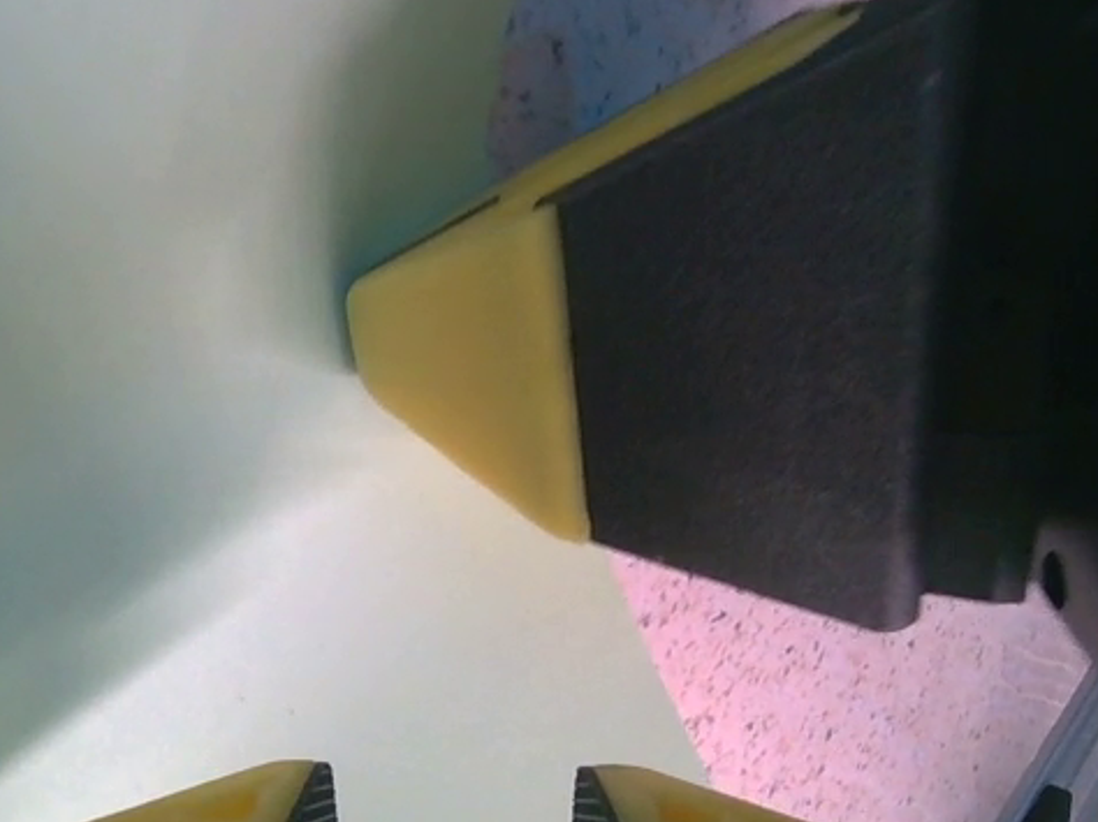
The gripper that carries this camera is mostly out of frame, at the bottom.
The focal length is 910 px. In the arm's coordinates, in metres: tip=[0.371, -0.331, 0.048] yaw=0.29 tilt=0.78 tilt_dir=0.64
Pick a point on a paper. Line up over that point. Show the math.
Paper: pixel (54, 184)
Going straight down, the gripper lands at: (270, 687)
Error right in the picture ≈ -0.023 m
Error up in the picture ≈ 0.063 m
Picture right, in the arm's axes = (cos(yaw), sin(yaw)) = (cos(0.29), sin(0.29)) = (0.958, 0.286)
Picture up, in the arm's axes = (-sin(yaw), cos(yaw)) = (-0.286, 0.958)
Move = error right * picture right + error up * picture up = -0.023 * (0.958, 0.286) + 0.063 * (-0.286, 0.958) = (-0.040, 0.054) m
Goal = tip + move = (0.371, -0.331) + (-0.040, 0.054) = (0.331, -0.277) m
Distance to move = sqrt((-0.040)^2 + 0.054^2) = 0.067 m
Lined up already (within 0.02 m)? 0.067 >= 0.02, so no
